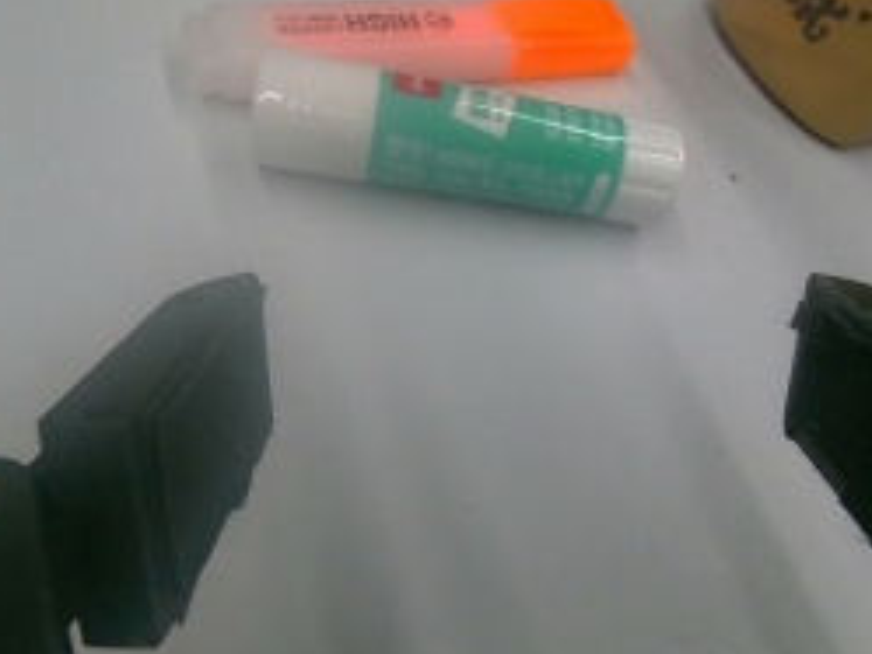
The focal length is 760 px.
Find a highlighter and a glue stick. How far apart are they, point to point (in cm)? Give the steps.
Highlighter: pixel (537, 33), depth ≈ 20.4 cm
Glue stick: pixel (351, 120), depth ≈ 16.2 cm
Offset in the image plane ≈ 5.5 cm
Depth offset = 20.4 - 16.2 = 4.2 cm
Total distance = sqrt(offset in the image plane^2 + depth offset^2) = sqrt(5.5^2 + 4.2^2) = 6.9 cm
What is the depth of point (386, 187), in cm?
18.2
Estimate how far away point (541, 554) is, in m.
0.143
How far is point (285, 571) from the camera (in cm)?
13.2
